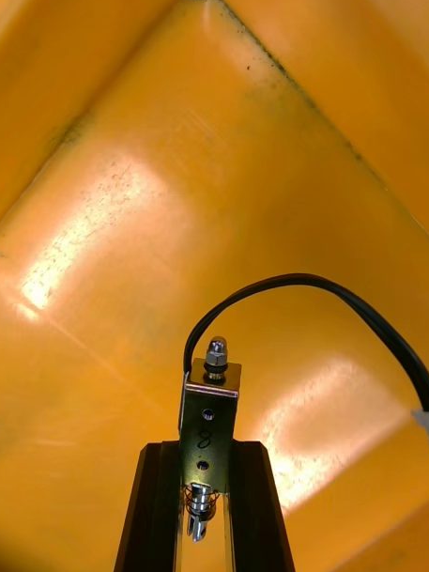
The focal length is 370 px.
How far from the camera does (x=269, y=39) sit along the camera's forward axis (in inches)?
5.60

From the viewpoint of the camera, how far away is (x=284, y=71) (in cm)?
14.7

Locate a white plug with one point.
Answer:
(427, 428)

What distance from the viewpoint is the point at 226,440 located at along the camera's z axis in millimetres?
98

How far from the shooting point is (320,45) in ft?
0.455

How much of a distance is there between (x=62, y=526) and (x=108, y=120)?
0.729 feet

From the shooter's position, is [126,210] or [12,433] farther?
[12,433]

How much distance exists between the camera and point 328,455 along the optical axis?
7.91 inches

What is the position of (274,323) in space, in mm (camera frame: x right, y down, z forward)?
(29, 18, 178)

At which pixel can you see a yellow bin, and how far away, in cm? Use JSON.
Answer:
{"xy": [130, 176], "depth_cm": 15.8}

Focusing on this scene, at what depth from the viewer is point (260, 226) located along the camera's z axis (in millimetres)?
165

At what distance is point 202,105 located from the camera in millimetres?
150

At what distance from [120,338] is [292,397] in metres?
0.092

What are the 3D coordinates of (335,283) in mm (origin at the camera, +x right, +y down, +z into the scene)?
(56, -1, 173)

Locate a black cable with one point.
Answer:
(298, 283)

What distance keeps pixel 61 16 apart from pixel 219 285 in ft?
0.373

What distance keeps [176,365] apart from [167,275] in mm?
47

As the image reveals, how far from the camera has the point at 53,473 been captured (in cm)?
20.2

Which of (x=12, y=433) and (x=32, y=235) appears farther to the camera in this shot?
(x=12, y=433)

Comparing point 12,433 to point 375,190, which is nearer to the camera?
point 375,190
